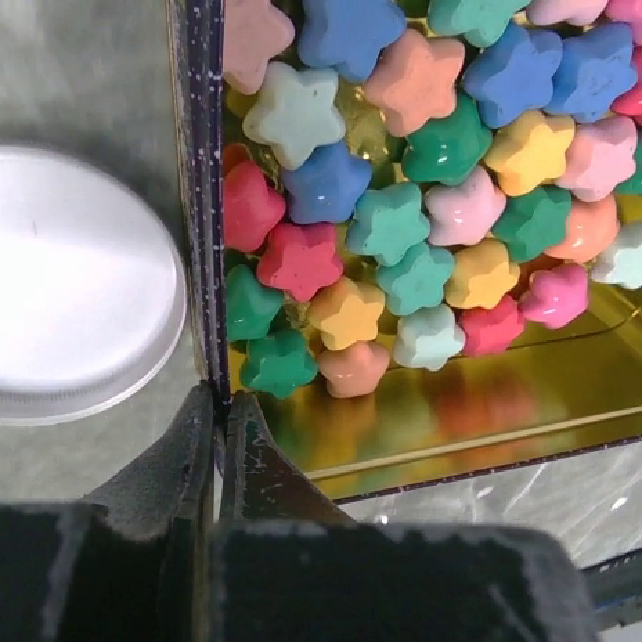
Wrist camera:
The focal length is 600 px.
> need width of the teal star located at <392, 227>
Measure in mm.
22 mm
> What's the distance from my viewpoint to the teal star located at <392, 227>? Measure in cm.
15.9 cm
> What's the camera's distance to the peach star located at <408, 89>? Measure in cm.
13.5 cm
